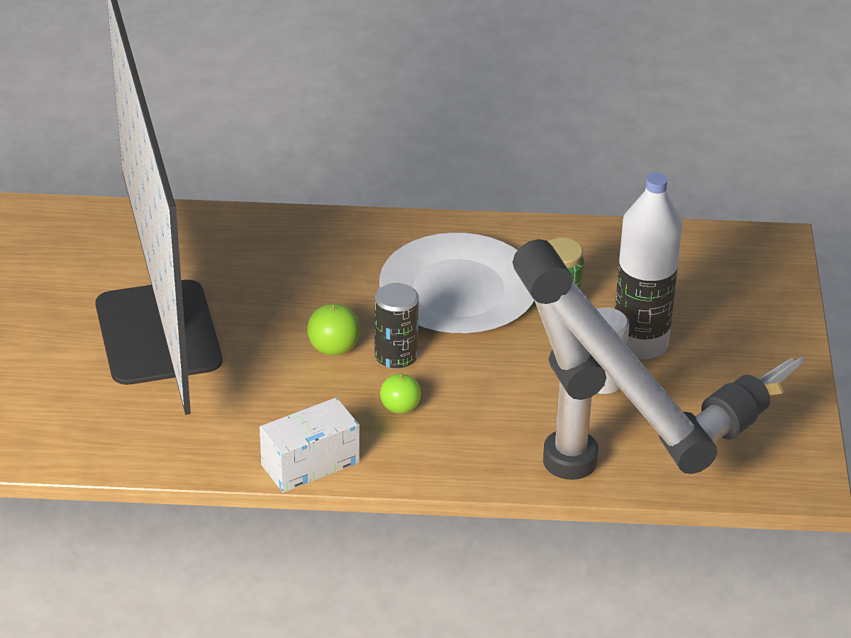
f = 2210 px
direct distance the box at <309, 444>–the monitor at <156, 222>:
0.38 meters.
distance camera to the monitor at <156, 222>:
3.12 meters.
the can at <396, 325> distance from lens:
3.30 meters.
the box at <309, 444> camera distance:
3.13 meters.
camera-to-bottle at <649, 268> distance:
3.28 meters.
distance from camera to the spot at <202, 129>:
5.11 meters.
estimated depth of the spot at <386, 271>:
3.52 meters.
